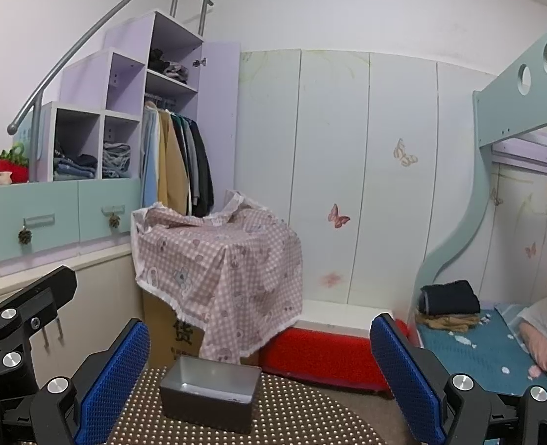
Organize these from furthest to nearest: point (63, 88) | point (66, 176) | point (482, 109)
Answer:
point (482, 109)
point (63, 88)
point (66, 176)

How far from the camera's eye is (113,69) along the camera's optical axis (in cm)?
120.1

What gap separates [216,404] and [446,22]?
214.5cm

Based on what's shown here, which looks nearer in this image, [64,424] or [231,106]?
[64,424]

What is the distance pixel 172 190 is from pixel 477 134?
1.668m

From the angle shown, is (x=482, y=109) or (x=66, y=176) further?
(x=482, y=109)

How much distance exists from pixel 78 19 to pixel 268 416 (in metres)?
1.902

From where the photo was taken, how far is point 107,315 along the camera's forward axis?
1.030 m

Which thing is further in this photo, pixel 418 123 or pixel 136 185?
pixel 418 123

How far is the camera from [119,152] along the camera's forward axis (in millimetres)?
1254

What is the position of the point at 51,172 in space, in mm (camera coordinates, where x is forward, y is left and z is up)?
(862, 787, 193)

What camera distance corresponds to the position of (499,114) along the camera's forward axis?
1034 mm

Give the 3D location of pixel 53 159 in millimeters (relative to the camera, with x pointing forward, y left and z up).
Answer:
(867, 786, 244)

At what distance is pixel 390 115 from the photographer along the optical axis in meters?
1.532

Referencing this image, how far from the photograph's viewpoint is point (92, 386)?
66mm

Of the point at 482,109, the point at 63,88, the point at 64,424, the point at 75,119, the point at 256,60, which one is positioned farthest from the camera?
the point at 256,60

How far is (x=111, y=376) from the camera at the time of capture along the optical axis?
2.90 inches

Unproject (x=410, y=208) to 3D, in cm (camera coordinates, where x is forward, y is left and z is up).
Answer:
(155.8, -75.4, 8.4)

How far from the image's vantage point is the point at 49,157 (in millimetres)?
844

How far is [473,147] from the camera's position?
139.9 cm

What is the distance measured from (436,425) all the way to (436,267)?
1701mm

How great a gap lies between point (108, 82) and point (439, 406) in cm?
139.5

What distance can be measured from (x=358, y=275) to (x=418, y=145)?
81.5 centimetres
